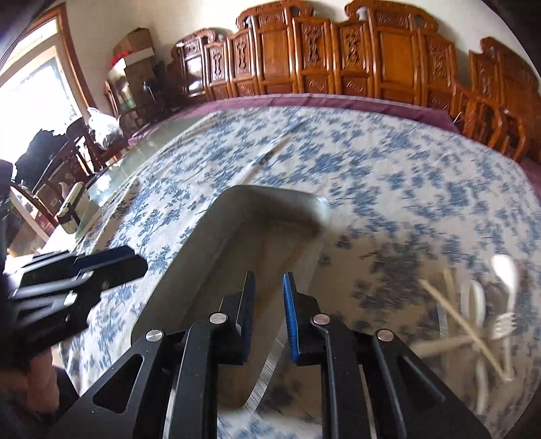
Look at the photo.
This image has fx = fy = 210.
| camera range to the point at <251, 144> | 411 mm |
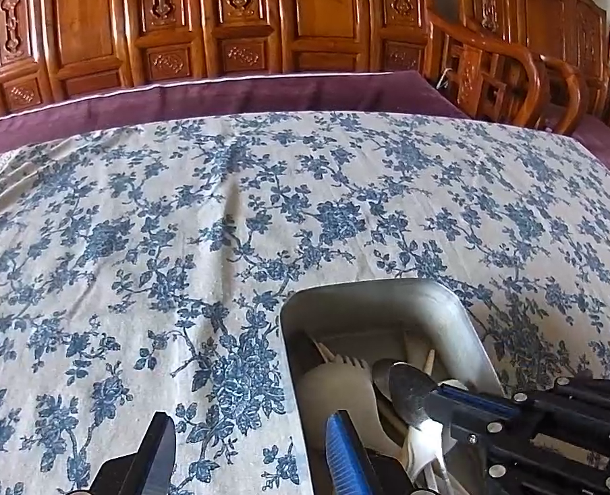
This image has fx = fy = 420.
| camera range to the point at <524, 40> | 1188 mm |
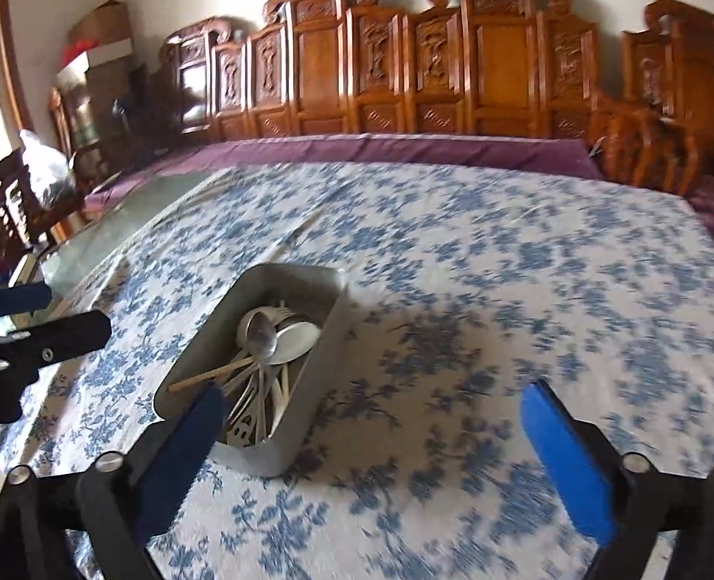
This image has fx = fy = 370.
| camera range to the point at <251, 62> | 1364 mm |
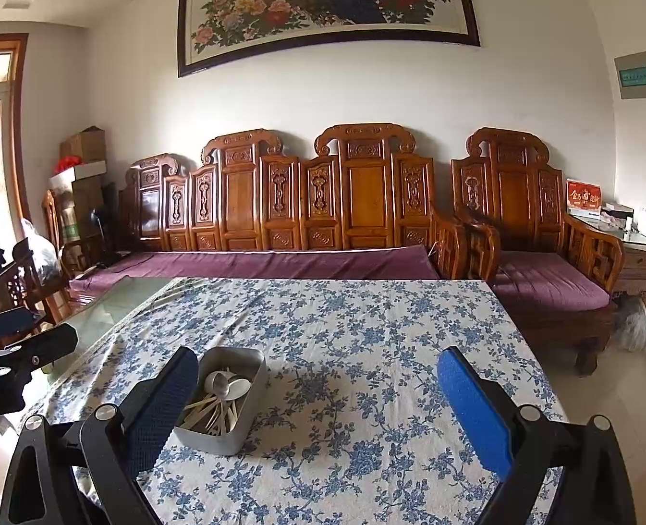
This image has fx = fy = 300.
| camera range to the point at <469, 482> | 279 mm |
